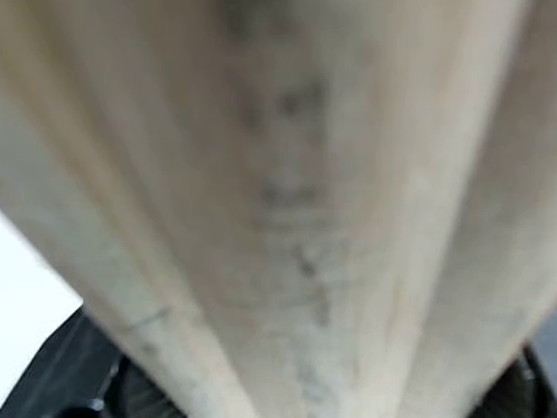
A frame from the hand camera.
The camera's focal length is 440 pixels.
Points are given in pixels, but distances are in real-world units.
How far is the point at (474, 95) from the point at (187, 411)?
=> Roughly 6.2 centimeters.
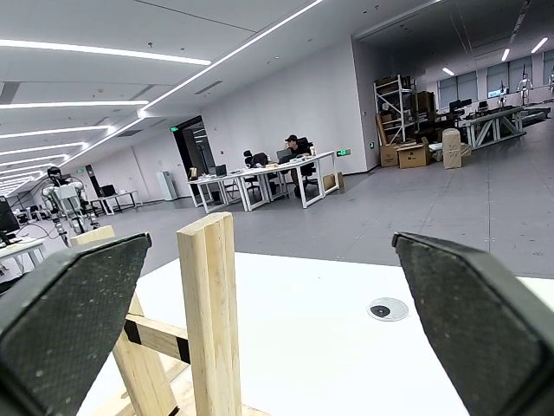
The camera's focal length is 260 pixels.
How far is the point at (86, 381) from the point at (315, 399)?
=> Roughly 28.8 centimeters.
